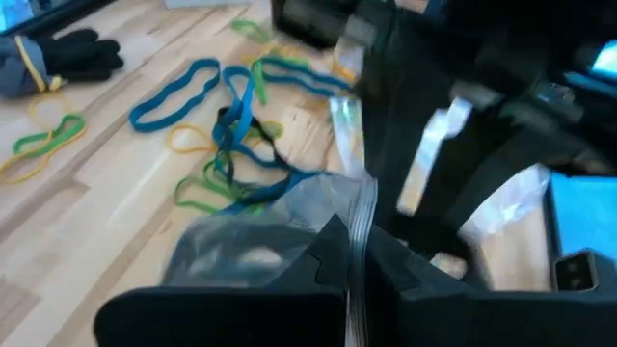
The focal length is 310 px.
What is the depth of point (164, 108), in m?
0.400
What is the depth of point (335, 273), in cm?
6.5
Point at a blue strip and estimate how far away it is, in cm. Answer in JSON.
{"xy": [145, 126], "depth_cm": 36.8}
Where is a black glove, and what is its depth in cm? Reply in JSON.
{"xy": [82, 59], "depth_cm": 39.2}
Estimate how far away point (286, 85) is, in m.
0.465
